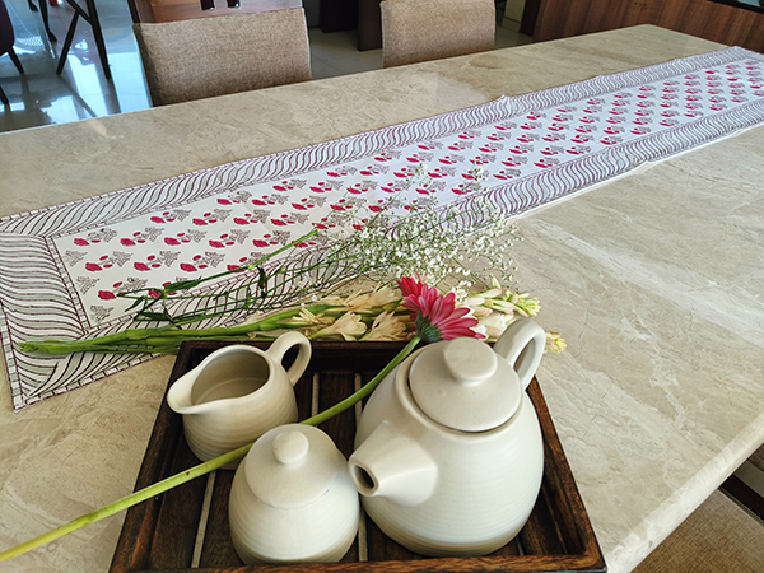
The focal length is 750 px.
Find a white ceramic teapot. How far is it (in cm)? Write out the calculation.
Location: (453, 446)
Edges: (410, 548), (517, 318)
Apparent span = sqrt((517 - 410)**2 + (548 - 318)**2) = 254 px
True span ~ 18.9 cm
Distance = focal length * true span / apparent span = 750 * 18.9 / 254 = 55.8 cm
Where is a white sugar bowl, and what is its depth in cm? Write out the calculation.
Location: (293, 499)
Edges: (284, 563), (302, 424)
Apparent span = sqrt((302 - 284)**2 + (563 - 424)**2) = 140 px
True span ~ 10.5 cm
Distance = focal length * true span / apparent span = 750 * 10.5 / 140 = 56.2 cm
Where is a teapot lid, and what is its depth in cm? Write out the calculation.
Location: (465, 385)
Edges: (411, 368), (518, 403)
Apparent span = sqrt((518 - 411)**2 + (403 - 368)**2) = 113 px
True span ~ 8.3 cm
Distance = focal length * true span / apparent span = 750 * 8.3 / 113 = 55.1 cm
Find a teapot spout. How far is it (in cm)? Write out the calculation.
Location: (392, 467)
Edges: (355, 451), (434, 488)
Apparent span = sqrt((434 - 355)**2 + (488 - 451)**2) = 87 px
True span ~ 6.3 cm
Distance = focal length * true span / apparent span = 750 * 6.3 / 87 = 54.3 cm
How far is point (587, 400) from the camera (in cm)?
81.6
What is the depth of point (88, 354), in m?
0.829
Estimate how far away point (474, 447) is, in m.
0.544
